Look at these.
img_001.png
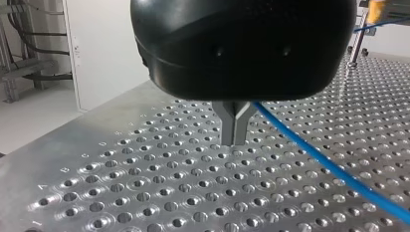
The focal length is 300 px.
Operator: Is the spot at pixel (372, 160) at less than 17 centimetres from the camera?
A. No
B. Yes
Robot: A
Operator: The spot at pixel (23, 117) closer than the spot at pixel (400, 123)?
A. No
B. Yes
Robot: A
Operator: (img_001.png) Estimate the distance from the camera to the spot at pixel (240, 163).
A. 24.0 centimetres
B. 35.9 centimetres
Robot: A
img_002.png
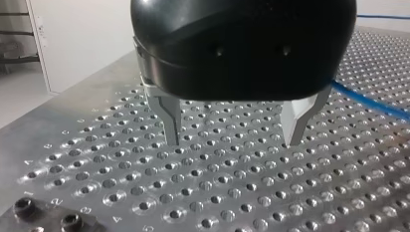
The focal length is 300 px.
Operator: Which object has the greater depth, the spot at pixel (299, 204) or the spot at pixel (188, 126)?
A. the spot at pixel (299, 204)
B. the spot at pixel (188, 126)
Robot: B
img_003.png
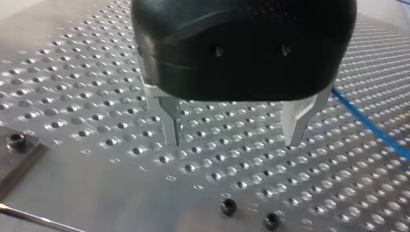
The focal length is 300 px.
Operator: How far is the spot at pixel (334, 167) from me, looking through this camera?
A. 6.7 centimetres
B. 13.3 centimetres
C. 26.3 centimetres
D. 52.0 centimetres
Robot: C
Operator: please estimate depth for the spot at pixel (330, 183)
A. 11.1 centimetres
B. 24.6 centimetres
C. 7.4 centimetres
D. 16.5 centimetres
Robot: B
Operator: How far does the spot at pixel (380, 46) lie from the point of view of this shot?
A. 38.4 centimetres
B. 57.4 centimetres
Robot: B
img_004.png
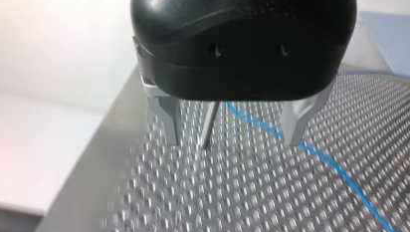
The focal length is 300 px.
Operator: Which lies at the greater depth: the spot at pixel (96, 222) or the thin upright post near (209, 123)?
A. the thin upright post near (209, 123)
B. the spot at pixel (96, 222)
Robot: A
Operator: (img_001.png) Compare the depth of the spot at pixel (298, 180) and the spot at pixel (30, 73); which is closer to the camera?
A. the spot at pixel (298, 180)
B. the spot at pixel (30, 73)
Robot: A
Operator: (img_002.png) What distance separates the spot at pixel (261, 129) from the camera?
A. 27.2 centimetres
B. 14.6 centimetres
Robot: A
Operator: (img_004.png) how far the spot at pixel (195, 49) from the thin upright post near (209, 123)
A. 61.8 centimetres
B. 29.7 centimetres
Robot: B
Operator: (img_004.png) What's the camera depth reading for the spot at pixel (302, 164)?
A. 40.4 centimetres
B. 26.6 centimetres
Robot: A
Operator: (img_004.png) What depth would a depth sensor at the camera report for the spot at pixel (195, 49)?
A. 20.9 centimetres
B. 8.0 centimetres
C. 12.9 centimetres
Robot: B
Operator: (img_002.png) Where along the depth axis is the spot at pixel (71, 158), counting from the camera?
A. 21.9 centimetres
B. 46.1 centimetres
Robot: A
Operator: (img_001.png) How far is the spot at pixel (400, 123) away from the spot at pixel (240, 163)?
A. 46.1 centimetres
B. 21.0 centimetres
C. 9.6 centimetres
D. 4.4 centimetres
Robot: B
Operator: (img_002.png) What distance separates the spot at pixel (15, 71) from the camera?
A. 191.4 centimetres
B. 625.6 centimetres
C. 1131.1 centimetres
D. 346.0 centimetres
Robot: A
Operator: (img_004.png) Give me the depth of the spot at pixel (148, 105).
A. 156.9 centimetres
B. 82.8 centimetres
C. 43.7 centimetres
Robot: C
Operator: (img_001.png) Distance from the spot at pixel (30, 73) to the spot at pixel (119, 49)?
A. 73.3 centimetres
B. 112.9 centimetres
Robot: A
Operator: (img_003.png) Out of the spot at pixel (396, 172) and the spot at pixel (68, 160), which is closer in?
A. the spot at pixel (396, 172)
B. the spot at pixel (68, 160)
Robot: B
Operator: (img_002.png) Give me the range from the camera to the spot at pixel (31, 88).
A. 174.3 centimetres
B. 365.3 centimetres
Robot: A
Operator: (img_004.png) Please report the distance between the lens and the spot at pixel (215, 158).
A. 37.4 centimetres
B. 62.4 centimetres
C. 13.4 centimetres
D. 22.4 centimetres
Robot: A
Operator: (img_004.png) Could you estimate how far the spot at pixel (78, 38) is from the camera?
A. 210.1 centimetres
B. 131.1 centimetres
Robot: B
